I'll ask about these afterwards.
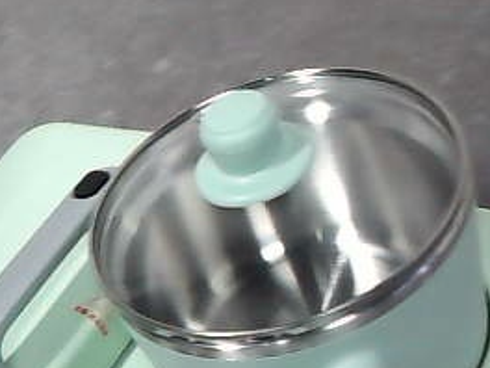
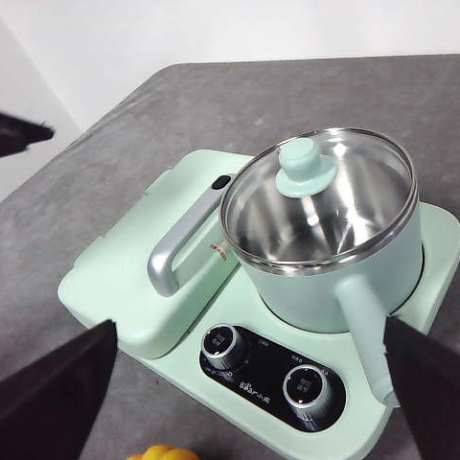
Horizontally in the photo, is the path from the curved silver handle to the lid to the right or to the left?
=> right
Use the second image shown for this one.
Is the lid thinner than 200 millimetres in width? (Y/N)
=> Y
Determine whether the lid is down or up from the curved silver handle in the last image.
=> up
